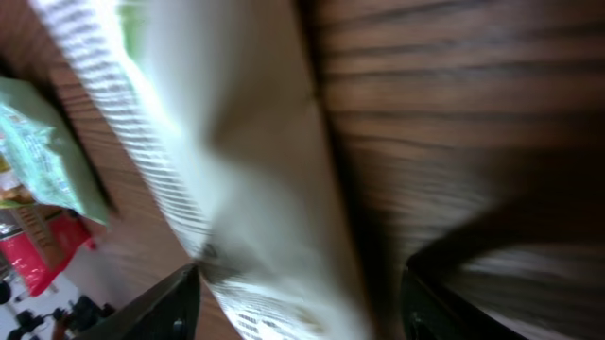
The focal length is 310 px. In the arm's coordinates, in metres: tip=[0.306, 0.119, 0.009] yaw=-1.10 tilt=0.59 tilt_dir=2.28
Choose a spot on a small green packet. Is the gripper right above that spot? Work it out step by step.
Small green packet: pixel (41, 151)
Going straight down, the gripper lands at: (334, 236)
Error right in the image: about -0.218 m
Error up in the image: about -0.023 m (measured parallel to the ground, though from here the point appears above the landing spot)
Image right, in the arm's axes = (cos(yaw), sin(yaw)) = (cos(-1.10), sin(-1.10)) = (0.454, -0.891)
Image up, in the arm's axes = (-sin(yaw), cos(yaw)) = (0.891, 0.454)
Move = error right * image right + error up * image up = -0.218 * (0.454, -0.891) + (-0.023) * (0.891, 0.454) = (-0.119, 0.184) m
New position = tip + move = (0.306, 0.119) + (-0.119, 0.184) = (0.187, 0.303) m
Distance to move = sqrt((-0.119)^2 + 0.184^2) = 0.219 m
Lined up (within 0.02 m)? 0.219 >= 0.02, so no
